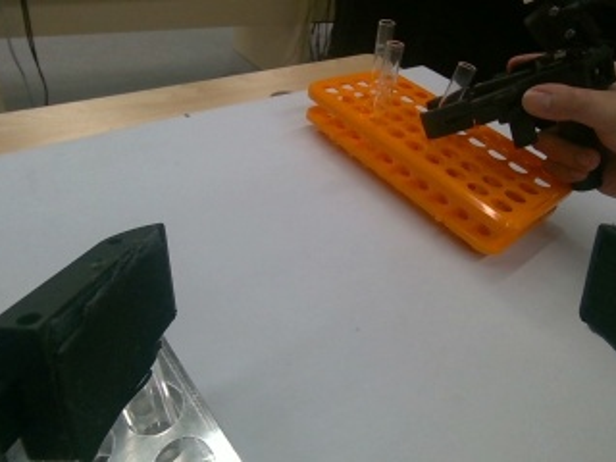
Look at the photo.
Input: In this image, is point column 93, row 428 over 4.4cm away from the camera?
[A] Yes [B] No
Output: [A]
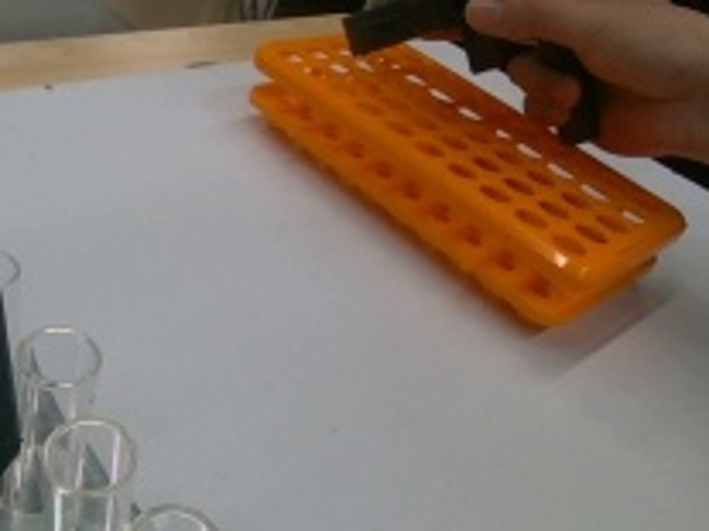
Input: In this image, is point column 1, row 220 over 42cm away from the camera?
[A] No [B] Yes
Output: [A]
